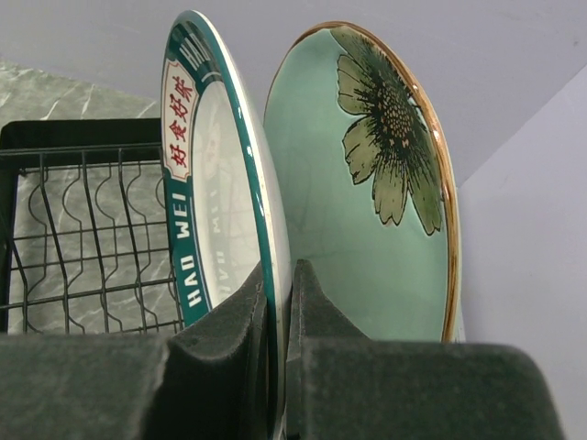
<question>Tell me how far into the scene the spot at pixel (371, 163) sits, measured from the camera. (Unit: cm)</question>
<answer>18.6cm</answer>
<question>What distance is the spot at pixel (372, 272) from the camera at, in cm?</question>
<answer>18.8cm</answer>
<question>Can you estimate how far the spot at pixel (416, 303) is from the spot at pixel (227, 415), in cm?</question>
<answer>11.8cm</answer>
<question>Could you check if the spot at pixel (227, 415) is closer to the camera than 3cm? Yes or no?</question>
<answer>no</answer>
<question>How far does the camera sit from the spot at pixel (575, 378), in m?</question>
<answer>0.411m</answer>
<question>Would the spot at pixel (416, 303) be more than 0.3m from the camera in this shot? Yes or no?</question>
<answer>no</answer>
